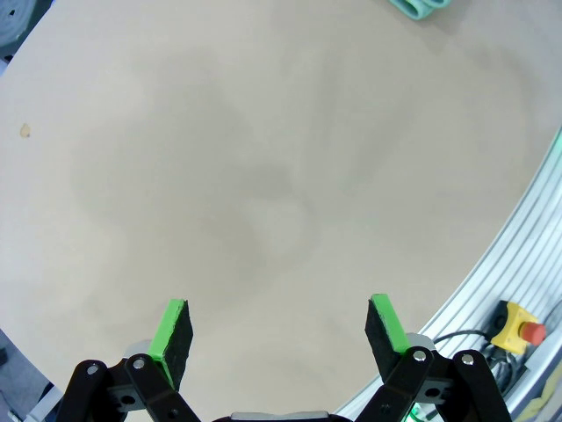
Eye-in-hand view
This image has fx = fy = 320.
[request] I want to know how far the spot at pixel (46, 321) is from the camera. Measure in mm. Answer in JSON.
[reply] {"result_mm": 304}
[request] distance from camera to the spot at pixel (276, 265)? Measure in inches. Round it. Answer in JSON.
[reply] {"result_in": 12}
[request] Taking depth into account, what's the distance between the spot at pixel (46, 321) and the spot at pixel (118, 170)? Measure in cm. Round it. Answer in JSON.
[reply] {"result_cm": 22}
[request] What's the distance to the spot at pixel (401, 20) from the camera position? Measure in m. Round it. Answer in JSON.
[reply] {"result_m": 0.28}
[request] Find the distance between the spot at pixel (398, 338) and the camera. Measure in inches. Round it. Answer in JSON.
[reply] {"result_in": 4}
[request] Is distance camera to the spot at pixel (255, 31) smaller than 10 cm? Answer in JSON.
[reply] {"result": false}
